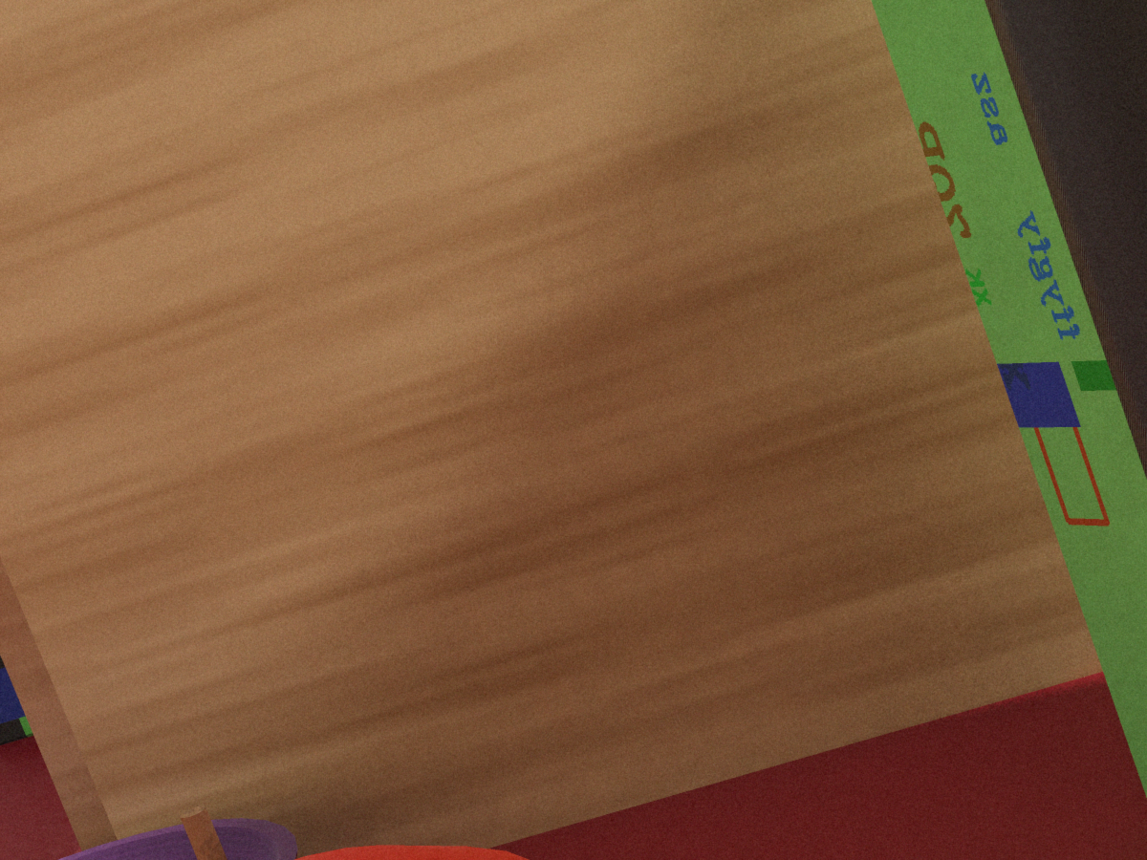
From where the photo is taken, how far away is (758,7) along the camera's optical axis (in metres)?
0.510

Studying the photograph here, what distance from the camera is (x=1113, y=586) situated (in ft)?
1.479

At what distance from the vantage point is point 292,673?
55.2 cm

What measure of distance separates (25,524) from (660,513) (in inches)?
4.20

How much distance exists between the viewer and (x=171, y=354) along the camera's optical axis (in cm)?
54.1

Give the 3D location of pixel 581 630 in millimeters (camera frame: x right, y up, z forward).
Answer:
(1, -33, 542)

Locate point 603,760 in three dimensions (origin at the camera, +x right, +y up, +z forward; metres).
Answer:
(0.005, -0.054, 0.547)

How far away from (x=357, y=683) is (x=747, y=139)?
0.113 m

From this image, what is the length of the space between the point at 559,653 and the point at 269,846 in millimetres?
56

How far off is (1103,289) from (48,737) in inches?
13.79

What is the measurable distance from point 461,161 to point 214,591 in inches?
3.33

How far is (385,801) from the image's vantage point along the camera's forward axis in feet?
1.823

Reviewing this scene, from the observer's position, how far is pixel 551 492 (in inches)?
21.12

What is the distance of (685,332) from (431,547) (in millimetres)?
56

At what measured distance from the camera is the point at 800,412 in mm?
526

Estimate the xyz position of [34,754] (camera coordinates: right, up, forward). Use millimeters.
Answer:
(-118, -71, 731)

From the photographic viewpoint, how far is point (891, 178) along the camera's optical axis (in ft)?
1.686

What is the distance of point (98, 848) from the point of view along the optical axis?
0.562 meters
